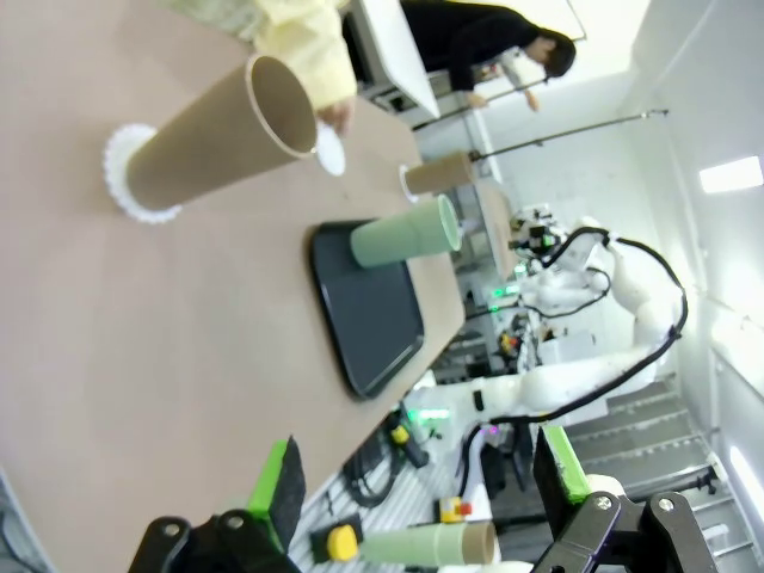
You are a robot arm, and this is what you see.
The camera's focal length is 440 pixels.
Would light from a torch held at the green cup at (423, 232) have to travel right or left across the picture to reach the brown cup at (251, 125)?
Answer:
left
Pulled directly away from the camera, would the brown cup at (251, 125) lead the way ahead of the green cup at (423, 232)?
Answer:
no
Which way, right or left, should the view swing so the shot moves off the green cup at (423, 232) and onto the brown cup at (251, 125)?
Answer:
left
Does reaching the green cup at (423, 232) with the camera take a longer move than reaching the brown cup at (251, 125)?
Answer:
yes
If this picture were rotated 90 degrees counterclockwise, which of the green cup at (423, 232) or the brown cup at (251, 125) would be further left?
Answer:
the brown cup
